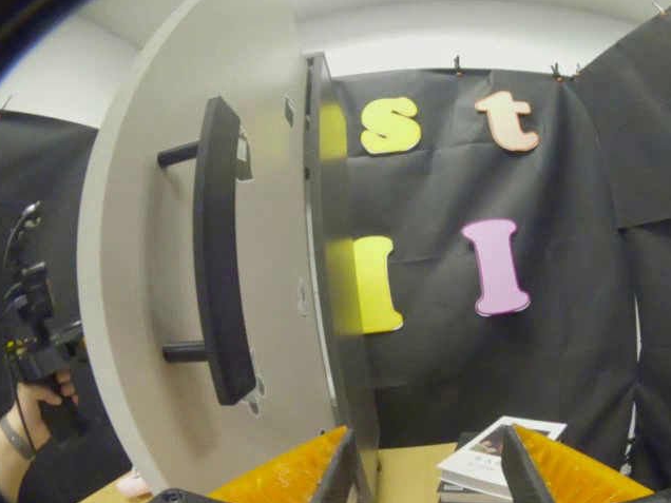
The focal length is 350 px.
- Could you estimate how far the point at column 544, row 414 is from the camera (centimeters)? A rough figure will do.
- about 70 centimeters
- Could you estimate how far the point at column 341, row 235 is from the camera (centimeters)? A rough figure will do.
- about 62 centimeters
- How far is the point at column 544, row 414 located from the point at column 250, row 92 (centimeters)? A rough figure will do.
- about 104 centimeters
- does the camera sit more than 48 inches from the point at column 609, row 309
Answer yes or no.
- no
